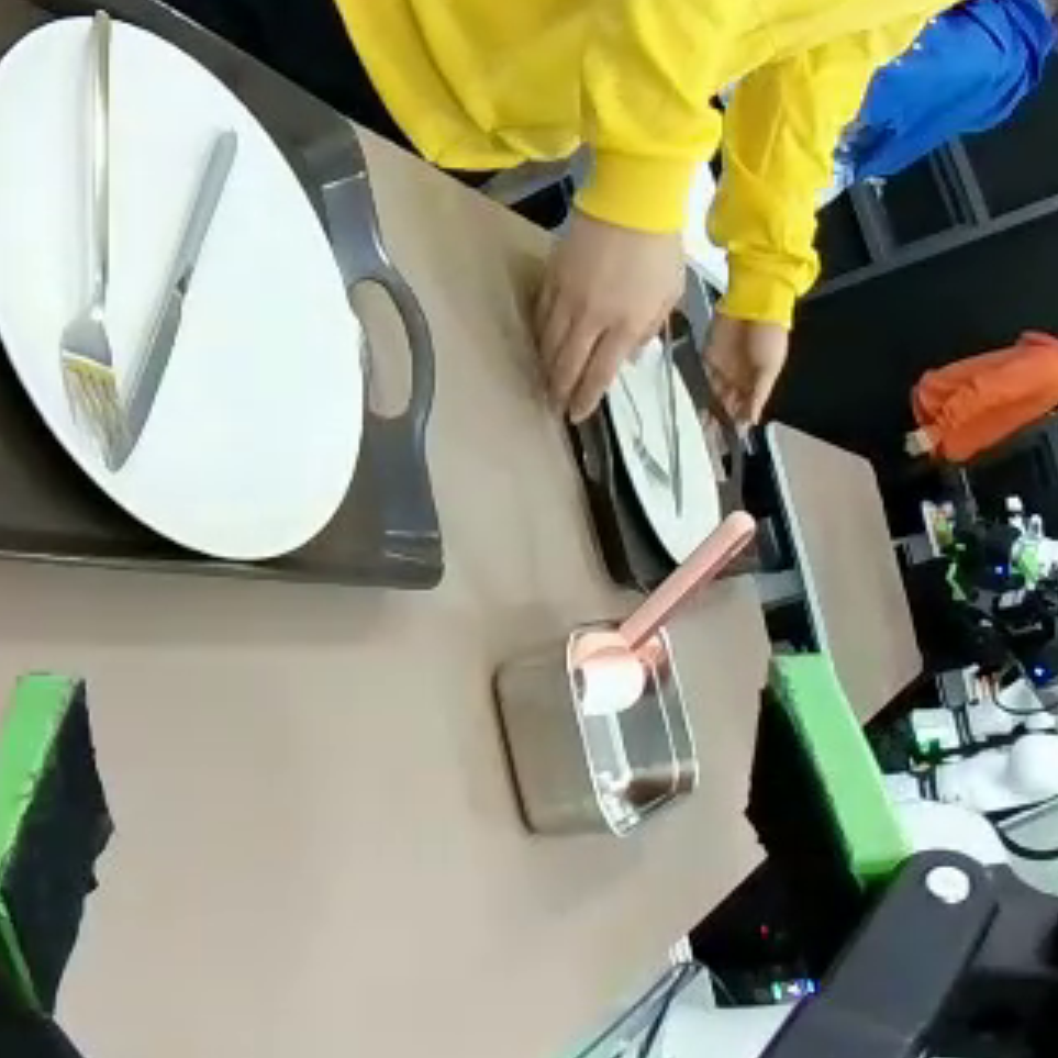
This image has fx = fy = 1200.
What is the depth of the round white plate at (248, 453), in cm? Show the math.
Physical span ≈ 25.0 cm
Opposite edges: (43, 26), (282, 551)
Apparent span = √((282 − 43)² + (551 − 26)²) = 577 px
Depth = focal length × physical span / apparent span = 1200 × 25.0 / 577 = 52.0 cm
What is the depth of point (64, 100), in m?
0.491
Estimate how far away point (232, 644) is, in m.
0.502
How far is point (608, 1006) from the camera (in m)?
0.670
